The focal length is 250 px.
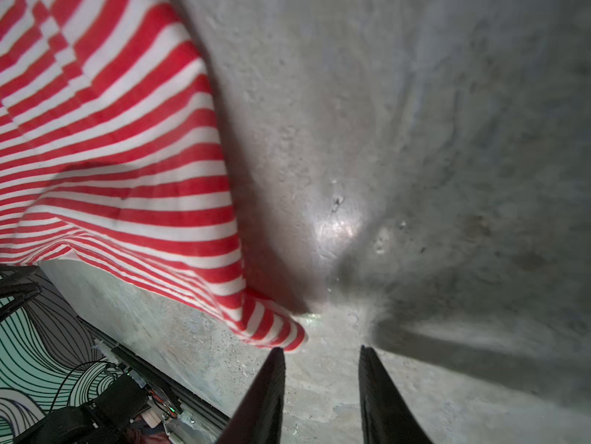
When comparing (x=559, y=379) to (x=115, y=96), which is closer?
(x=559, y=379)

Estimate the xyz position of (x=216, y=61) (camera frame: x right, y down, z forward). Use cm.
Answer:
(-2.2, -4.4, 7.4)

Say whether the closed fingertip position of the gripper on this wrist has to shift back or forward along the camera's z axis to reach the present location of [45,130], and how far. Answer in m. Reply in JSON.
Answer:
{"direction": "forward", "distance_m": 0.050}

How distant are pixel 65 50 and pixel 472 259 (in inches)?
5.77

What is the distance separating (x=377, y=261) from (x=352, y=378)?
6.9 centimetres

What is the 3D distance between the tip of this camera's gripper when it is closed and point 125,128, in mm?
109

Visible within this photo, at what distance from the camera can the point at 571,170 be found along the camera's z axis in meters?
0.042

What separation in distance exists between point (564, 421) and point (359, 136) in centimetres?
9.8

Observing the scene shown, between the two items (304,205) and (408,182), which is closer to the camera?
(408,182)

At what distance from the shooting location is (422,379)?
92mm

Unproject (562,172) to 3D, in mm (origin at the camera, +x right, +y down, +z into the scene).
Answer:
(52, -9, 43)

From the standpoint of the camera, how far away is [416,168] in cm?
5.8

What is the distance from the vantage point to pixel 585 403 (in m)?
0.060

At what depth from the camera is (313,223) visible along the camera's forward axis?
8.5cm

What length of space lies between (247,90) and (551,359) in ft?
0.356

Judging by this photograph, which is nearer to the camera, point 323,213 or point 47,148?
point 323,213

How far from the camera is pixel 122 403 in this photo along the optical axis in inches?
17.14

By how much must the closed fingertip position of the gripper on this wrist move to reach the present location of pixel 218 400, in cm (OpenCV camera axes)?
(-9.4, 14.1, 20.1)

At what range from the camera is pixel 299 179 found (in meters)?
0.080

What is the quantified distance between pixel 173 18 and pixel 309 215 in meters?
0.065

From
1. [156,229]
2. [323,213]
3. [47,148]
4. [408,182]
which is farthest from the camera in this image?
[47,148]

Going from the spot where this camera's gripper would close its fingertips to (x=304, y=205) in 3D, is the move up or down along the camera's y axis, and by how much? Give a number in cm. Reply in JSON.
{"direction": "up", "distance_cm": 5.4}

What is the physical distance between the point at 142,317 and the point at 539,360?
0.339 metres

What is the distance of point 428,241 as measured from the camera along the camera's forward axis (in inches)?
2.55

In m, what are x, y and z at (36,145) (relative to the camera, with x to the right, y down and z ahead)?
(-0.153, -0.042, 0.164)

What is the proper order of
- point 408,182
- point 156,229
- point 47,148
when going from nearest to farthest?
point 408,182
point 156,229
point 47,148

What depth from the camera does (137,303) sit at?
277mm
